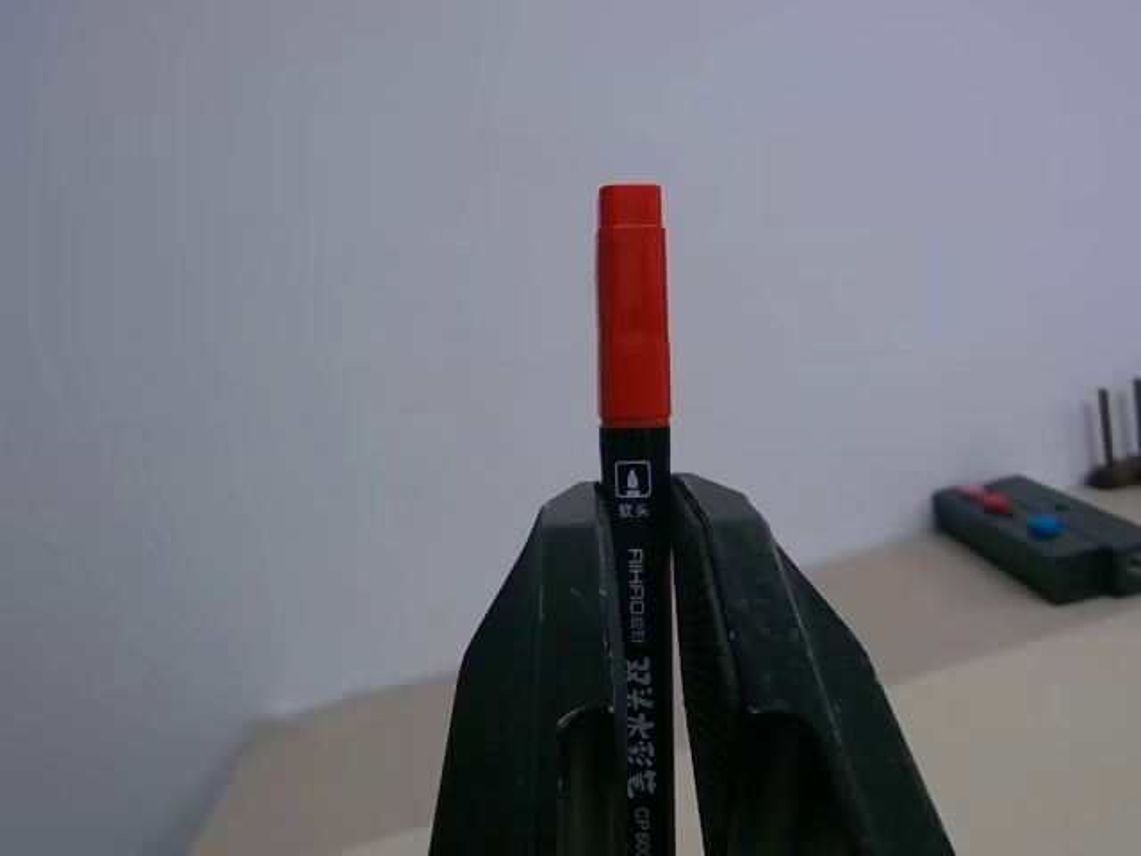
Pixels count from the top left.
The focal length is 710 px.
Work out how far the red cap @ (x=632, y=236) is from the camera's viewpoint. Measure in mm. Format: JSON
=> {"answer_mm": 98}
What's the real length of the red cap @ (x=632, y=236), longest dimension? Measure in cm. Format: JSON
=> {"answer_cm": 3.4}
